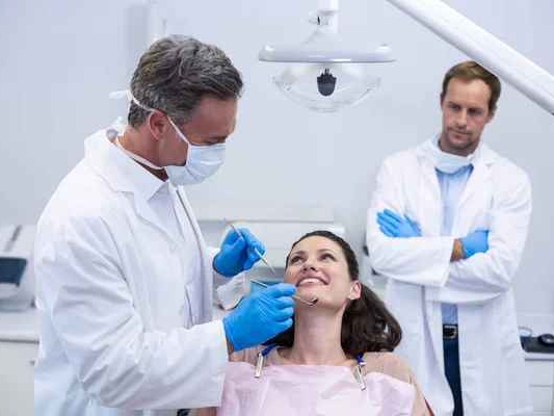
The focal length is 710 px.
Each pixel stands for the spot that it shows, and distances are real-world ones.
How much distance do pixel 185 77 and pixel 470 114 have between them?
1.21 metres

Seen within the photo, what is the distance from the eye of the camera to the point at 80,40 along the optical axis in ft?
9.52

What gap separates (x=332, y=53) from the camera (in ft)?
4.14

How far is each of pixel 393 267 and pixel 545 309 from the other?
101cm

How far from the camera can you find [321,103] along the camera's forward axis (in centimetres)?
142

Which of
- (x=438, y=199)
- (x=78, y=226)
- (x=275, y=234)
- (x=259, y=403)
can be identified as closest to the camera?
(x=78, y=226)

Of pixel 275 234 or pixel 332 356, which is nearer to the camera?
pixel 332 356

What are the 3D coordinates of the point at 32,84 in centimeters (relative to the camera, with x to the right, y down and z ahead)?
(-102, -51, 296)

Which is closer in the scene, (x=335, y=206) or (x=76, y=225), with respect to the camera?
(x=76, y=225)

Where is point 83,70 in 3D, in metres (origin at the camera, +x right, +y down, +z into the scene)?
(-0.79, -0.56, 2.92)

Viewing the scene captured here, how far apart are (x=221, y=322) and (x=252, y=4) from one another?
1712 mm

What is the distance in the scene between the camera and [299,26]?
9.19 ft

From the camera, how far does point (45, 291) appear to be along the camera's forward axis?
1.34 meters

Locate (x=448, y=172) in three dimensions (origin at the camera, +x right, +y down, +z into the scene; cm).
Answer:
(58, -12, 239)

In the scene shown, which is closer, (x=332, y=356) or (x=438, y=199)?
(x=332, y=356)

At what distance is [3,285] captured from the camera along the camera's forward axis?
2.74 meters

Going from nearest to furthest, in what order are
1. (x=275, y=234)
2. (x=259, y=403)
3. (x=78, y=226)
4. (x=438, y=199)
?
(x=78, y=226)
(x=259, y=403)
(x=438, y=199)
(x=275, y=234)

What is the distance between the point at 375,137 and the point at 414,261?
775 millimetres

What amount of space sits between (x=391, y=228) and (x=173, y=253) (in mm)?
959

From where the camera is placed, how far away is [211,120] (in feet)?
4.73

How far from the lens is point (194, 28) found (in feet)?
9.31

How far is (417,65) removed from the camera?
2.79 m

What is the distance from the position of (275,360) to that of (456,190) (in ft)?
3.02
